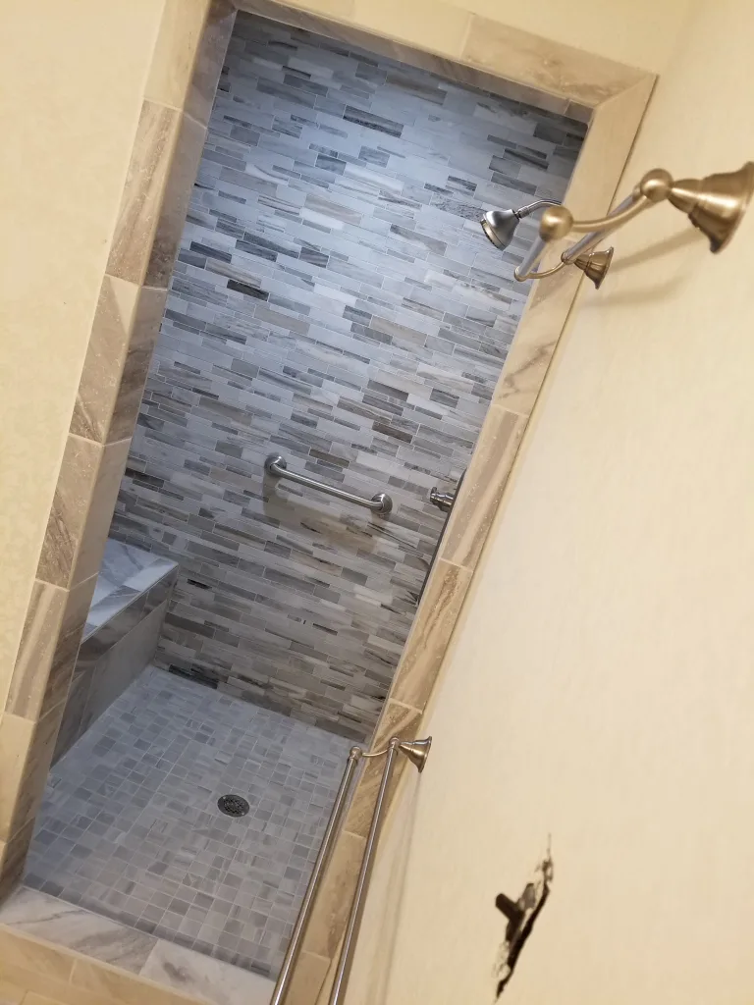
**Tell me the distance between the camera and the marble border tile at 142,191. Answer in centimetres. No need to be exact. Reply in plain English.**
Its depth is about 222 cm.

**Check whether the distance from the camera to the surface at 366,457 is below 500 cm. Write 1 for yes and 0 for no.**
1

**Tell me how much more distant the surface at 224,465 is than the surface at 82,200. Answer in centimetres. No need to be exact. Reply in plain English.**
by 112 cm

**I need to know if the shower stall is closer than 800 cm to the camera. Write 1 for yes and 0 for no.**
1

